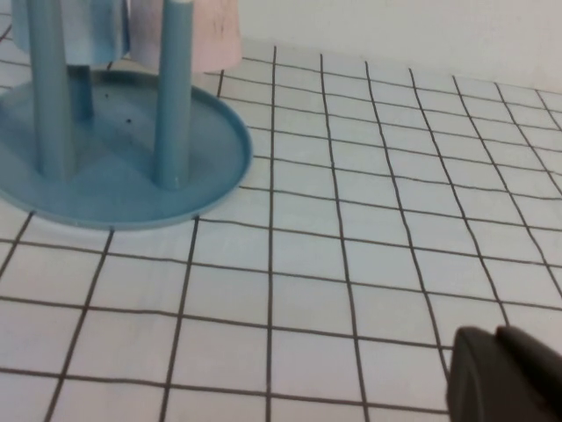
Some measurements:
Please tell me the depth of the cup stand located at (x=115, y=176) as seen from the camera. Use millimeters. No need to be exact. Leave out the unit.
360

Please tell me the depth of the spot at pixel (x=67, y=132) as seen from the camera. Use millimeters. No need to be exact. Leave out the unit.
329

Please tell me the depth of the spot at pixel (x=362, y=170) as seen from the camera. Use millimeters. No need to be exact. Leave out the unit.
423

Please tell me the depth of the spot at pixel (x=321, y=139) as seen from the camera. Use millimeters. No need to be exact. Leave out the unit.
447

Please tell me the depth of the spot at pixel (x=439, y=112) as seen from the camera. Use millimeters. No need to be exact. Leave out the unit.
522

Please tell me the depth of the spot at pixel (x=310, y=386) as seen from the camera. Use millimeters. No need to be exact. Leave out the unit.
271

